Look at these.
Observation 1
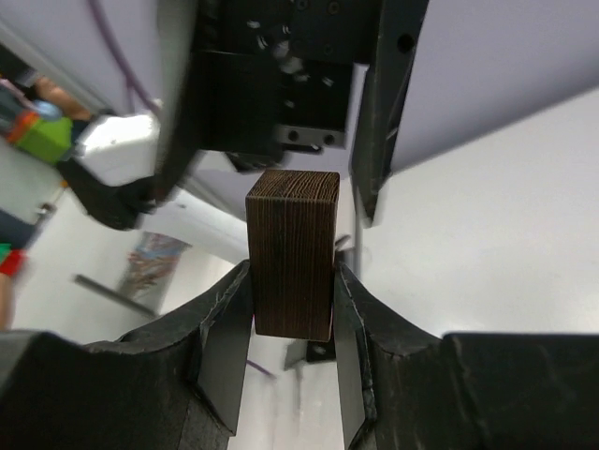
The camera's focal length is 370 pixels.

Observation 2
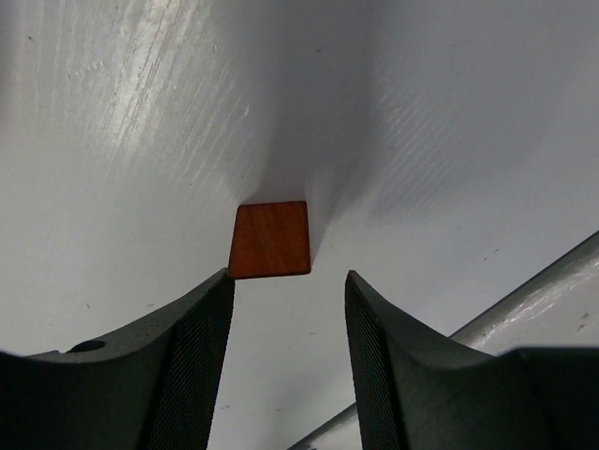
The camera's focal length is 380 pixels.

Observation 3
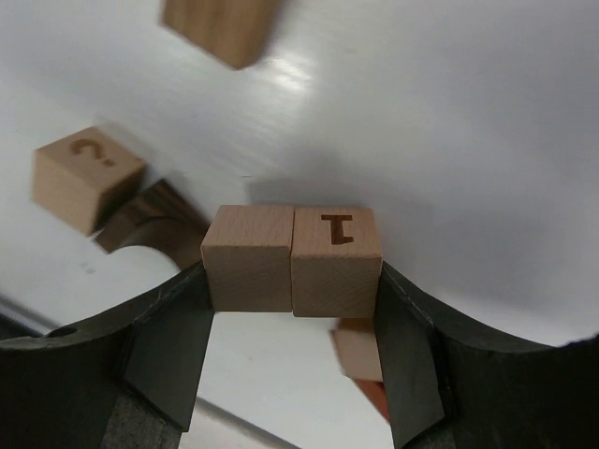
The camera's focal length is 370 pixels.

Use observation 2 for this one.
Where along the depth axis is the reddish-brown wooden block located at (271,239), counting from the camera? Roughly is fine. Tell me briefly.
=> Roughly 15 cm from the viewpoint.
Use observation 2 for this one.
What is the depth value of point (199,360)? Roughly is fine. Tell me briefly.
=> Depth: 10 cm.
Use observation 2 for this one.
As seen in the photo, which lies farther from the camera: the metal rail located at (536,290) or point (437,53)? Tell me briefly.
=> It's the metal rail located at (536,290).
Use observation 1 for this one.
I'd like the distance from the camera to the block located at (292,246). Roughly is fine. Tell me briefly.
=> Looks like 12 cm.
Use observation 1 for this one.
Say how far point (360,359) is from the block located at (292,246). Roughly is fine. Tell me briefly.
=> My estimate is 6 cm.
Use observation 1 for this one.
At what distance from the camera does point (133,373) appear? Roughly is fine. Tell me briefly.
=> The camera is 5 cm from point (133,373).
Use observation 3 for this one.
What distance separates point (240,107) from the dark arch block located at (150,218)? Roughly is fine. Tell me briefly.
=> It's about 6 cm.
